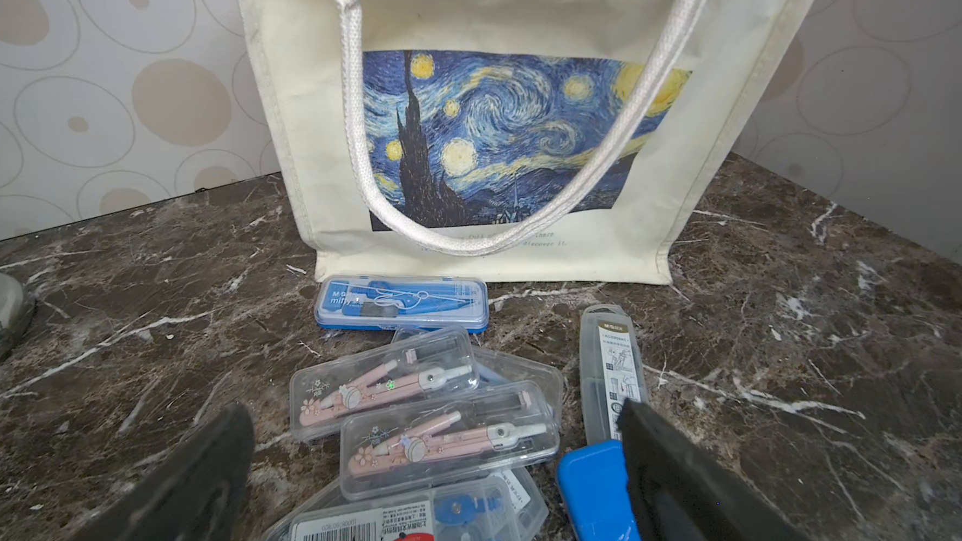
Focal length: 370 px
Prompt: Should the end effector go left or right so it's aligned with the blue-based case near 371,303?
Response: left

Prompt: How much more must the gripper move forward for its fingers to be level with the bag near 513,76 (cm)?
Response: 21.2 centimeters

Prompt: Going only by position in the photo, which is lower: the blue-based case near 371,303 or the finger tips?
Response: the finger tips

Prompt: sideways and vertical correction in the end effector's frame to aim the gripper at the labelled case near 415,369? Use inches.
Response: left by 0.6 inches and down by 5.0 inches

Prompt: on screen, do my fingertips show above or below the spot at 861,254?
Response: below

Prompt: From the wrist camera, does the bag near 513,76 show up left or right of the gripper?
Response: right

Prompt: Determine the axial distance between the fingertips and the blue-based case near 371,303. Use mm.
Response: 205 millimeters

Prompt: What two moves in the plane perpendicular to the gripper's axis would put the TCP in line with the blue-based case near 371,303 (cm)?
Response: left by 5.8 centimeters and down by 13.0 centimeters

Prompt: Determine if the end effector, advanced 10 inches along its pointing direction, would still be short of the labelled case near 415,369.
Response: no

